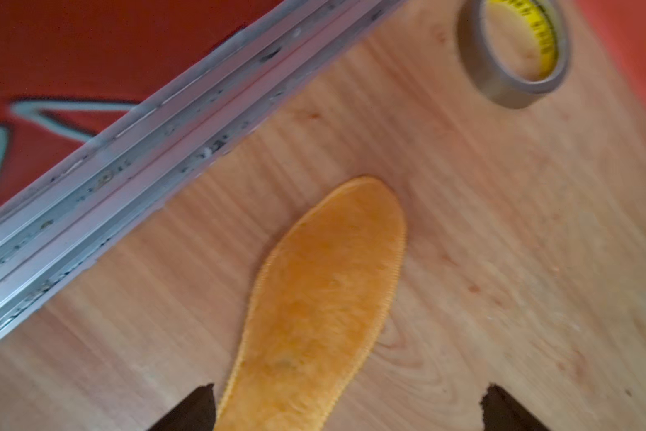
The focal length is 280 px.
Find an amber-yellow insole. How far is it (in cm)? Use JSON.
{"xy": [329, 275], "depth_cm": 17.5}
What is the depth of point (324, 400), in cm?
16.7
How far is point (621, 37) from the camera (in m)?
0.27
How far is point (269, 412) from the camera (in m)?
0.16
